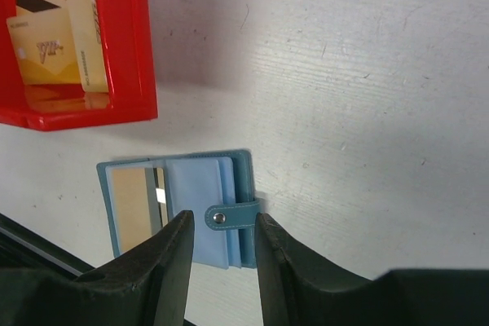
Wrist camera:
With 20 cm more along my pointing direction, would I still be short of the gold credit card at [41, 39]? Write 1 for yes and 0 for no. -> 0
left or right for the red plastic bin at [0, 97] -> left
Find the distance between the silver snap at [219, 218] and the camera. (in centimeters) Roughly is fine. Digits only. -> 26
